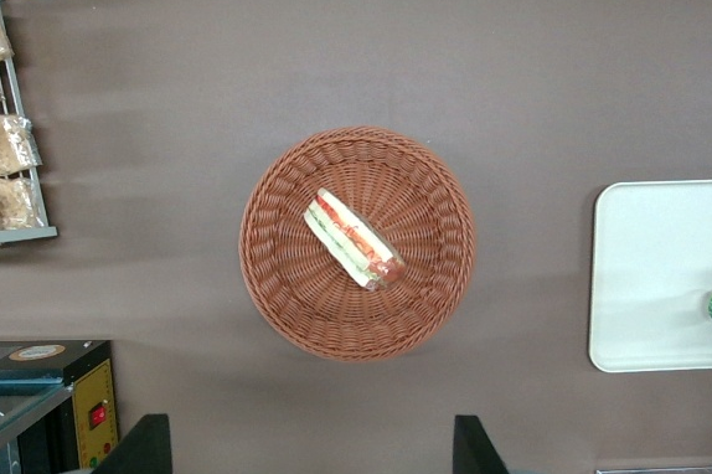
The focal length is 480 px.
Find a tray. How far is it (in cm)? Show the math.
Location: (659, 274)
Edges: (666, 181), (666, 370)
Apparent size = 370 − 181 = 189 px
Actual size ≈ 25.4 cm
Depth = focal length × actual size / apparent size = 480 × 25.4 / 189 = 64.5 cm
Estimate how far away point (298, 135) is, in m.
0.602
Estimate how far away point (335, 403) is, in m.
0.655
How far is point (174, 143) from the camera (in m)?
0.598
